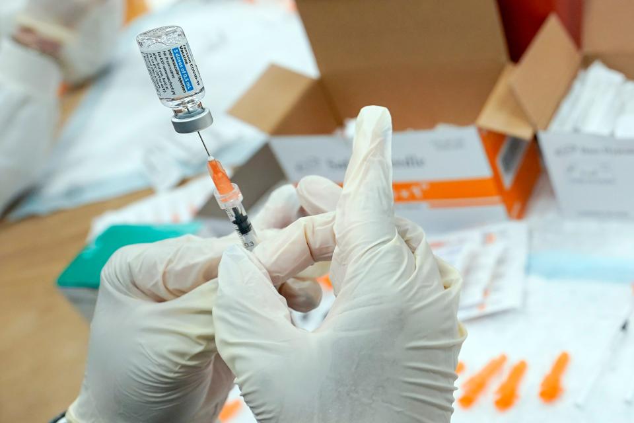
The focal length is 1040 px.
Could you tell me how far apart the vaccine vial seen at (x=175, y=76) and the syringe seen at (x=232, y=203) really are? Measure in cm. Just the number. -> 4.7
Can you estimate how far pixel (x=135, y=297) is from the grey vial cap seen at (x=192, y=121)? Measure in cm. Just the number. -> 7.1
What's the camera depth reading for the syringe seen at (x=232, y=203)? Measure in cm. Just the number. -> 34.9
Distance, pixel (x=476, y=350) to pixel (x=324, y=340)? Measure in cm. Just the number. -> 12.3
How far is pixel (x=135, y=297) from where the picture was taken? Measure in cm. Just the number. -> 36.6
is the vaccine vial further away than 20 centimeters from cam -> Yes
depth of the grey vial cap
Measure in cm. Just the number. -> 33.4
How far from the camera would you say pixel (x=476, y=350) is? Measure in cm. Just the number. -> 42.9
